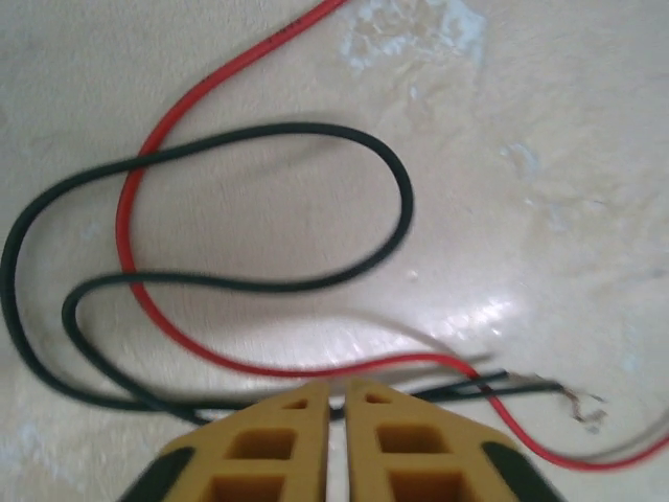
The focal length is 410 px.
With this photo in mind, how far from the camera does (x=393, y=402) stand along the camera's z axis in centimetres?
7.8

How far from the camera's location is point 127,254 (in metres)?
0.110

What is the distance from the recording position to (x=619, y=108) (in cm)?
12.6

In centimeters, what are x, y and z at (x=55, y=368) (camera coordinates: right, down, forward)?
(-7.8, 3.4, 11.4)

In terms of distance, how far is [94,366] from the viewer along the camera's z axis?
115 millimetres

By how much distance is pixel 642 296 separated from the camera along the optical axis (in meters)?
0.143

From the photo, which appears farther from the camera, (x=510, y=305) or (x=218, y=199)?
(x=510, y=305)

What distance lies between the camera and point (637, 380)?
0.494 feet

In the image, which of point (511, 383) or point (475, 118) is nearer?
point (475, 118)

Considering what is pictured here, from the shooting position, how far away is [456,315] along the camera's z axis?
13.2cm

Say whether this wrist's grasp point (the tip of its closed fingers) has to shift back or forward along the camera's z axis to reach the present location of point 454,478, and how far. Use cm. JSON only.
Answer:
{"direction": "back", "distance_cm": 3.6}

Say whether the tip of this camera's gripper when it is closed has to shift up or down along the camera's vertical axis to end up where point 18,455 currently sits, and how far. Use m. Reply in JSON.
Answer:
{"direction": "down", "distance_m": 0.026}

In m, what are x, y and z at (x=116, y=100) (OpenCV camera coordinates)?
(-0.054, -0.037, 0.103)

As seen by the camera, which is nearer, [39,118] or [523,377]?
[39,118]

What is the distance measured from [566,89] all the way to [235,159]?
0.330 ft

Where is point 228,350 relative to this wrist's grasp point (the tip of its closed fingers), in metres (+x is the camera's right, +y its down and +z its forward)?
(-0.031, -0.004, 0.028)

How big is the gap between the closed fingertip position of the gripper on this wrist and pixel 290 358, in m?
0.034

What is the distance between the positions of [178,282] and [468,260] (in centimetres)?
8.8

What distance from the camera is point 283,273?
120mm

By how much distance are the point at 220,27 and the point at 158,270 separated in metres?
0.066

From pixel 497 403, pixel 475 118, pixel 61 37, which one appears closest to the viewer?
pixel 61 37

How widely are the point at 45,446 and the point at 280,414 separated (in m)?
0.092

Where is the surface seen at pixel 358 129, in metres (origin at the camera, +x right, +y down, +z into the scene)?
(0.008, -0.033, 0.114)

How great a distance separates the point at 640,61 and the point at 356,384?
13.0 centimetres

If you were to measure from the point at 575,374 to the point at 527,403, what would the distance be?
0.020 metres

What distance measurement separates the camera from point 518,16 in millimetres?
115

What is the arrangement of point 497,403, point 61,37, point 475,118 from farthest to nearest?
point 497,403 → point 475,118 → point 61,37
